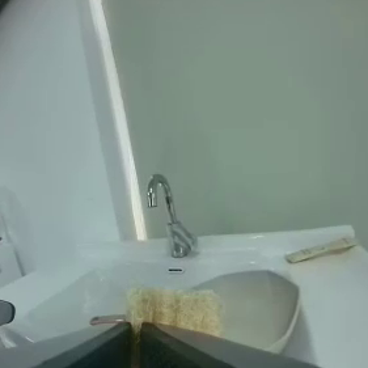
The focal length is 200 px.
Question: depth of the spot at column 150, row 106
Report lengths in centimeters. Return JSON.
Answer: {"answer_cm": 82.1}

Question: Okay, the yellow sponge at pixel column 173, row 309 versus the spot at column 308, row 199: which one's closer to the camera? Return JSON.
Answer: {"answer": "yellow sponge at pixel column 173, row 309"}

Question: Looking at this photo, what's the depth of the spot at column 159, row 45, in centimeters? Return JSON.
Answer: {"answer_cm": 79.4}

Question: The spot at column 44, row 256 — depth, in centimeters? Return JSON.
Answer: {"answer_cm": 87.7}

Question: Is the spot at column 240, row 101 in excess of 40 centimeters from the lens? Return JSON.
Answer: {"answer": true}

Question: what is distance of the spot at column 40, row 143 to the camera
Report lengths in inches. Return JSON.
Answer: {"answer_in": 32.2}

